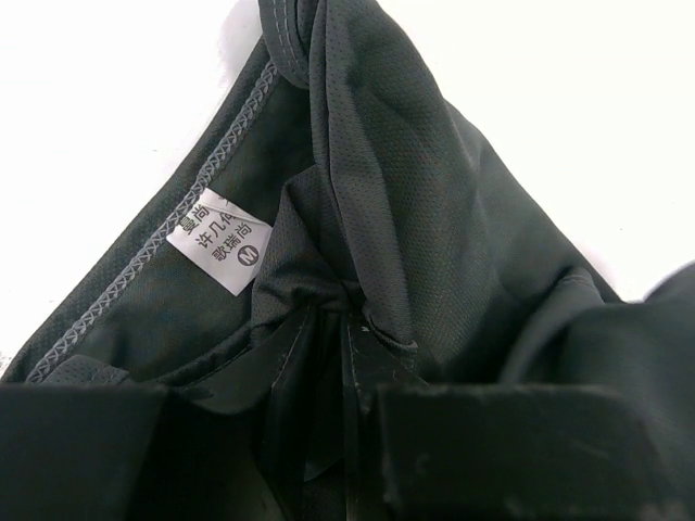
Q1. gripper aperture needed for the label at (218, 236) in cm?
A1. 2.7

